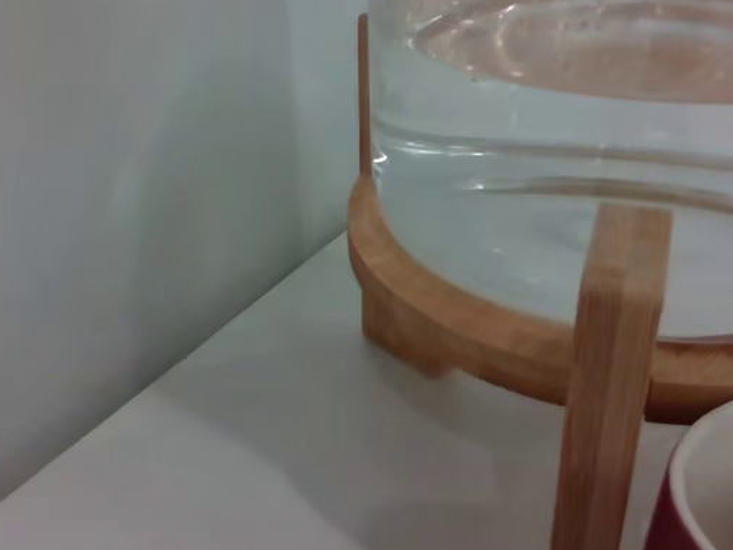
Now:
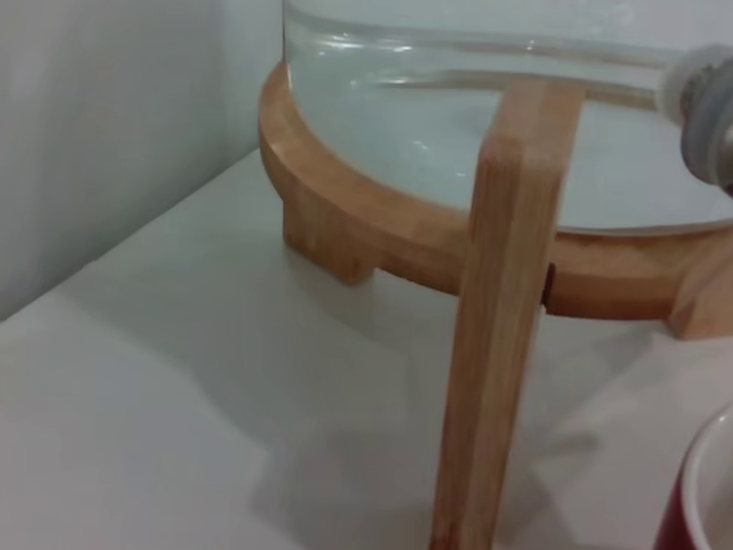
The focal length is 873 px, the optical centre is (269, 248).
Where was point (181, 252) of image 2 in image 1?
[265, 347]
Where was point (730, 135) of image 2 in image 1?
out of view
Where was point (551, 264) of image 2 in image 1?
[650, 379]
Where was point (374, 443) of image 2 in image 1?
[469, 540]
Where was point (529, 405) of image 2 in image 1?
hidden
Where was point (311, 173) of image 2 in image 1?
[404, 285]
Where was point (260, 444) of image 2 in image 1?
[356, 542]
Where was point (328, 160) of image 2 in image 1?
[420, 272]
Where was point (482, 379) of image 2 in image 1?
[589, 491]
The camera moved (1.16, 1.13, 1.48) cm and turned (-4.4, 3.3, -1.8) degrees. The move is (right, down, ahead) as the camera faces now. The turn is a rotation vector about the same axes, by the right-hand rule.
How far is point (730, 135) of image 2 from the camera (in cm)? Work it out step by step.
Match in image 1: out of view, so can't triangulate
Depth ≈ 16.6 cm
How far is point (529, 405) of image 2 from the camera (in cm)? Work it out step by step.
Match in image 1: hidden, so can't triangulate
Depth ≈ 28.7 cm
